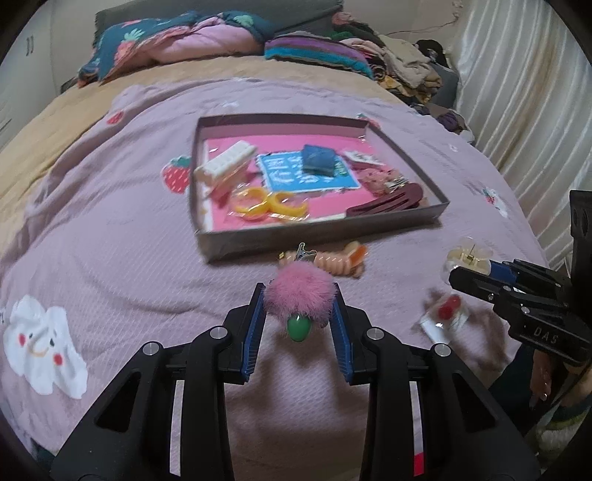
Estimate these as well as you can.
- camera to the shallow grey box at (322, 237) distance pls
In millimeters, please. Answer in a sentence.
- The range from the camera to the shallow grey box at (322, 237) is 206 mm.
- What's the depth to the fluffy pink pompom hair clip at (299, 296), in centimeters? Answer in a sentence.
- The camera is separated from the fluffy pink pompom hair clip at (299, 296) by 9.8 cm.
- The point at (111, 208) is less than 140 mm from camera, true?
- no
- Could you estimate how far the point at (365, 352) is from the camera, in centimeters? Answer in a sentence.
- Relative to the camera, the point at (365, 352) sits at a depth of 7.0 cm.
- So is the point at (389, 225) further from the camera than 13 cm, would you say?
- yes
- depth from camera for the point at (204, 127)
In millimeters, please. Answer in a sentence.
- From the lens, the point at (204, 127) is about 294 mm away.
